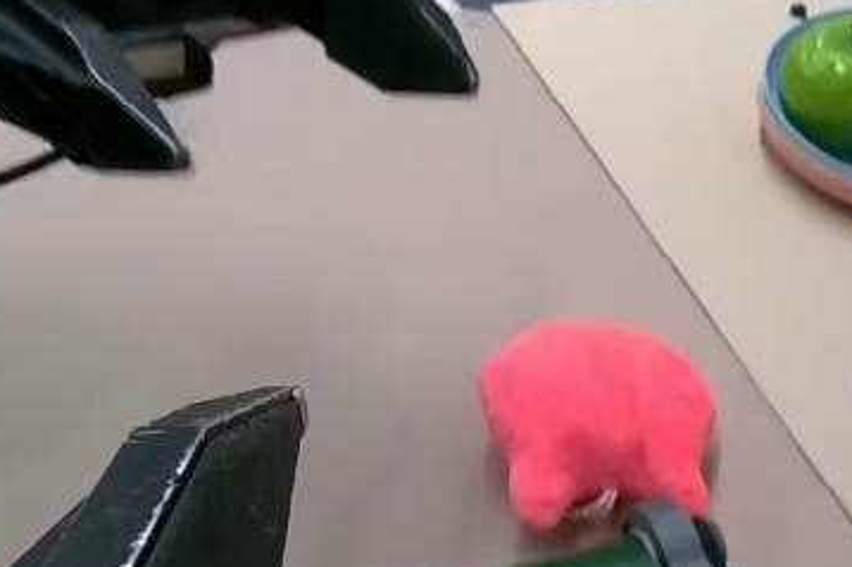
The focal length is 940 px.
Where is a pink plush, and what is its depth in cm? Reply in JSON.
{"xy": [598, 408], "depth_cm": 35.8}
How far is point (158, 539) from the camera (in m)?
0.07
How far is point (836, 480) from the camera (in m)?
0.40
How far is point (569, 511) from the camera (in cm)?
36.4
